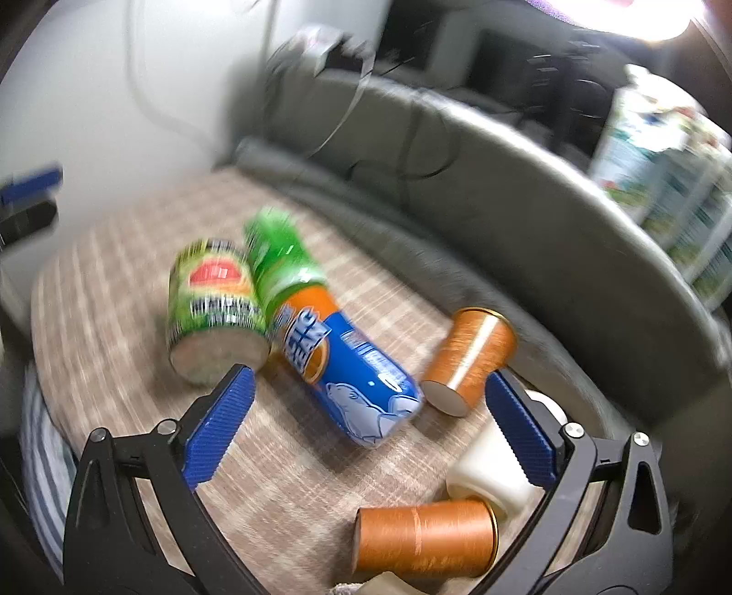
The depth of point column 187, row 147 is 39.3 centimetres.
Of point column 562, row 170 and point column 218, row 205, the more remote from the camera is point column 218, row 205.
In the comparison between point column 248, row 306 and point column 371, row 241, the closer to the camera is point column 248, row 306.
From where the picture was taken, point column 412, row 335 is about 28.9 centimetres away.
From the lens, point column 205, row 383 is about 19.3 centimetres away.
